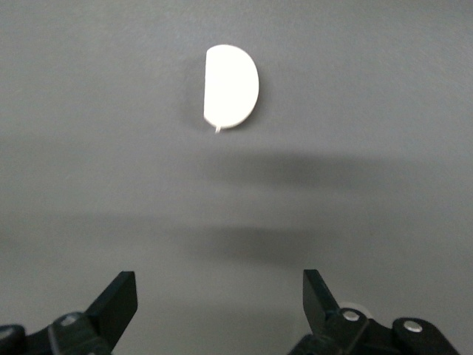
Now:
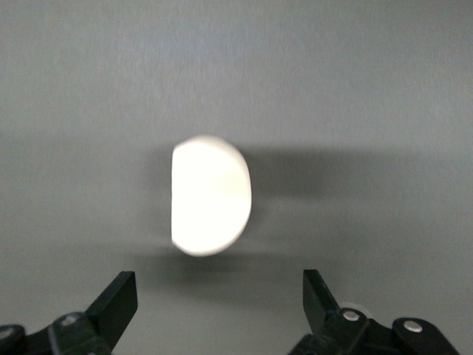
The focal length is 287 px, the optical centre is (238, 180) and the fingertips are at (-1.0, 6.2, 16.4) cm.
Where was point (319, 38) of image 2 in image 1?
out of view
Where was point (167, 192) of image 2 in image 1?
[200, 91]
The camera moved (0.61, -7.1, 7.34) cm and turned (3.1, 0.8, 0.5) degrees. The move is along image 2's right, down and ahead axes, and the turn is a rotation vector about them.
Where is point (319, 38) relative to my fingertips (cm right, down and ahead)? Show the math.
Same point in image 1: out of view, so can't triangulate
Estimated depth ≈ 16.0 cm
Right of the camera = (x - centre x) × depth / focal length = (319 - 238) × 16.0 / 287 = 4.5 cm
Down from the camera = (y - centre y) × depth / focal length = (38 - 180) × 16.0 / 287 = -7.9 cm
Offset = (right, down, depth) - fingertips = (4.5, -7.9, 16.0) - (-1.0, 6.2, 16.4) = (5.5, -14.1, -0.4) cm
Between the fingers? no
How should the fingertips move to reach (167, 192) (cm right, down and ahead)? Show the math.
Same point in image 1: (200, 91)
Lens distortion: small
Corrected for the turn = (200, 91) rotated by (-3.1, -0.8, -0.5) degrees = (196, 108)
Disparity in y = 108 - 192 = -84 px
Pixels from centre = 108 - 180 = -72 px
Depth = (focal length × move down - pixels from centre × move ahead) / disparity = (287 × (-7.1) - (-72) × 7.34) / (-84) = (-2037.7 - (-528.48)) / (-84) = -1509.22 / (-84) = 18.0 cm
Right of the camera = (x - centre x) × depth / focal length = (167 - 238) × 18.0 / 287 = -4.5 cm
Down from the camera = (y - centre y) × depth / focal length = (192 - 180) × 18.0 / 287 = 0.8 cm
Offset = (right, down, depth) - fingertips = (-4.5, 0.8, 18.0) - (-1.0, 6.2, 16.4) = (-3.5, -5.4, 1.6) cm
Between the fingers? no
